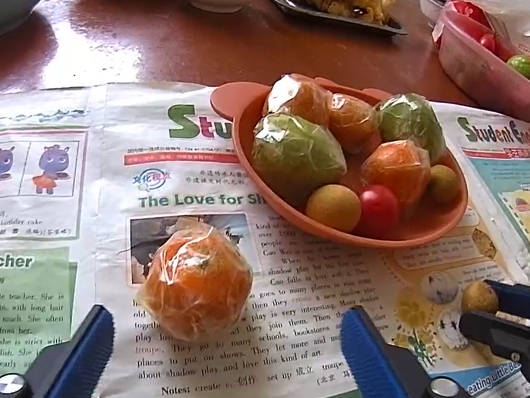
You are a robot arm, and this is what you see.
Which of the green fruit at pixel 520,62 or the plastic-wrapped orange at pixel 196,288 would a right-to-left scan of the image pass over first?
The green fruit.
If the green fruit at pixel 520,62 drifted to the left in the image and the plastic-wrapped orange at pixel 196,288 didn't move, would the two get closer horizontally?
Yes.
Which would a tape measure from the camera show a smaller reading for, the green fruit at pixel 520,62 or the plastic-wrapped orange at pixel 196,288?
The plastic-wrapped orange.
